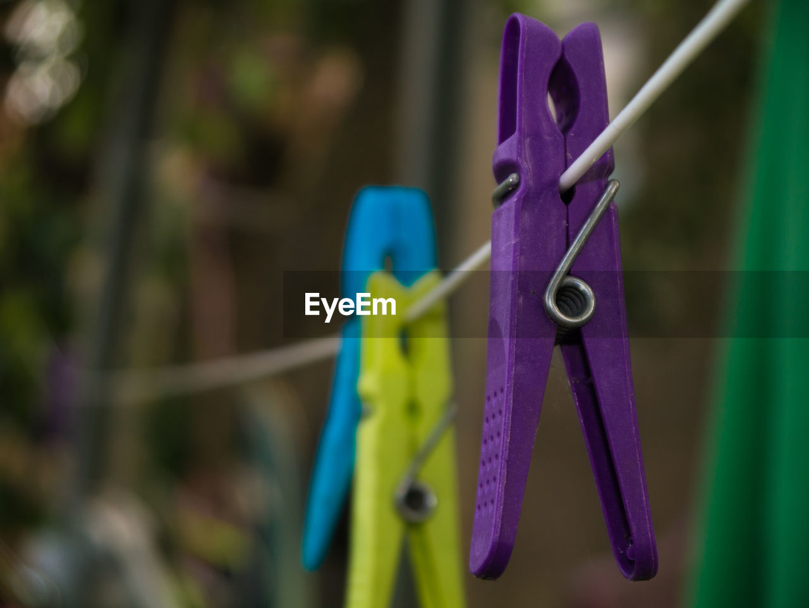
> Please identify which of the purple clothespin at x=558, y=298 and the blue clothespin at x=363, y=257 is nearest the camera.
the purple clothespin
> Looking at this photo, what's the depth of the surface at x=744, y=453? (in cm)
19.7 centimeters
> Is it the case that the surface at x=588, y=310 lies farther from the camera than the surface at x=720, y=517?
no
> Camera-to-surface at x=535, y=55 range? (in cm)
14.9 centimeters
